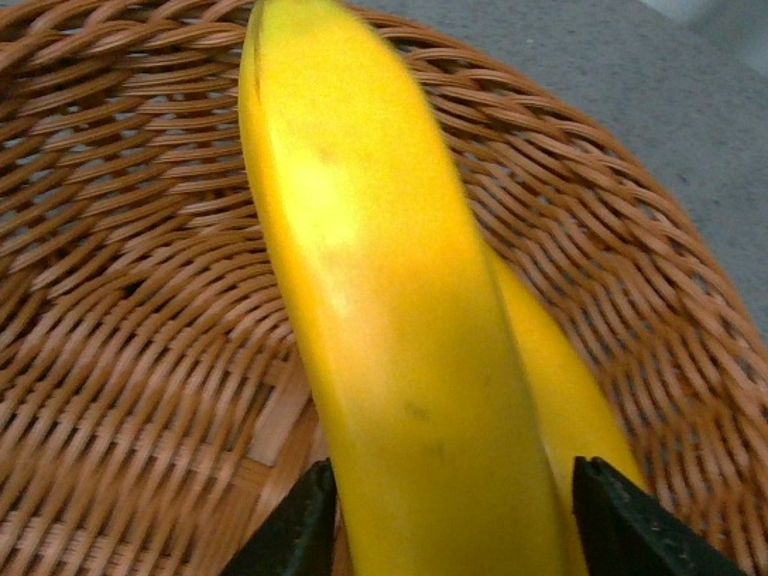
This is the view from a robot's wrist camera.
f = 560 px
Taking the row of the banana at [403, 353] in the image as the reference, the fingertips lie below it.
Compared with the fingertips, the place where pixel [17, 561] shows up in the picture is lower.
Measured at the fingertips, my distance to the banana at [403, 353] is 28 mm.
